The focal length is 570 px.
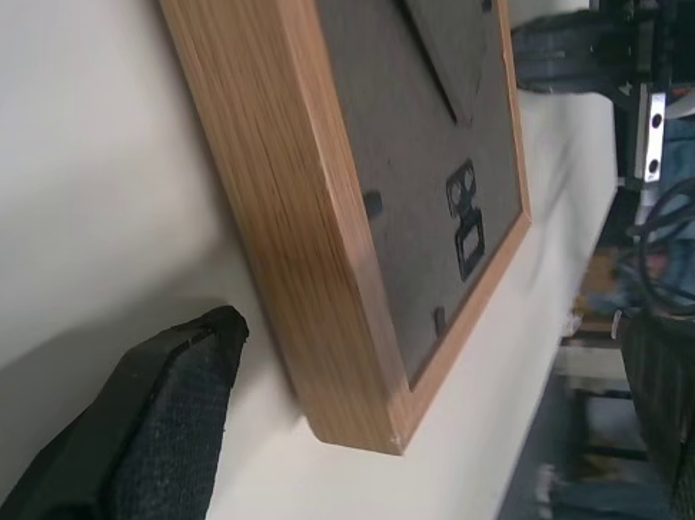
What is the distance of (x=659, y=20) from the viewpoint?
0.697 feet

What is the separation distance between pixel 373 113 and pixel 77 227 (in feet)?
0.169

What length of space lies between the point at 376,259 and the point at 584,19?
0.174 m

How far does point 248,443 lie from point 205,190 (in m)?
0.049

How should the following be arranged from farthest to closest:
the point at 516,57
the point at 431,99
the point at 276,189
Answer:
the point at 516,57 → the point at 431,99 → the point at 276,189

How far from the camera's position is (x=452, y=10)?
0.428 ft

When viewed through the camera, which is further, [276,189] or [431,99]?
[431,99]

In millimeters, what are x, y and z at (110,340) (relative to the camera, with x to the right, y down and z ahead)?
(-35, 12, 84)

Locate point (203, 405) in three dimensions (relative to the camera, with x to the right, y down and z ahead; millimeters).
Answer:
(-21, 21, 81)

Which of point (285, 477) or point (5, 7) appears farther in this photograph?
point (285, 477)

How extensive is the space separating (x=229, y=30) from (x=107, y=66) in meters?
0.018

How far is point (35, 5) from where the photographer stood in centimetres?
7.3

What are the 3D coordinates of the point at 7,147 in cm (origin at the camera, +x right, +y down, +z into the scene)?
(-4.1, -1.4, 7.0)

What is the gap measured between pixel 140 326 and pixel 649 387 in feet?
0.264

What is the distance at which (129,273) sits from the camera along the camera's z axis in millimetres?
86

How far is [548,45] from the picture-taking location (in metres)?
0.217

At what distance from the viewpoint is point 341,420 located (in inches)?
4.38

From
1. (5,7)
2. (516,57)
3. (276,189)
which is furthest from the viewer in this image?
(516,57)

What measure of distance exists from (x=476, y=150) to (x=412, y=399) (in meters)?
0.072

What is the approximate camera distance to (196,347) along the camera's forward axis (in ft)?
0.260

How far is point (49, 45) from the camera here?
0.074m

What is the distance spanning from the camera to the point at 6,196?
2.77 inches

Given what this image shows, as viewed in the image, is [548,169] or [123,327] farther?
[548,169]
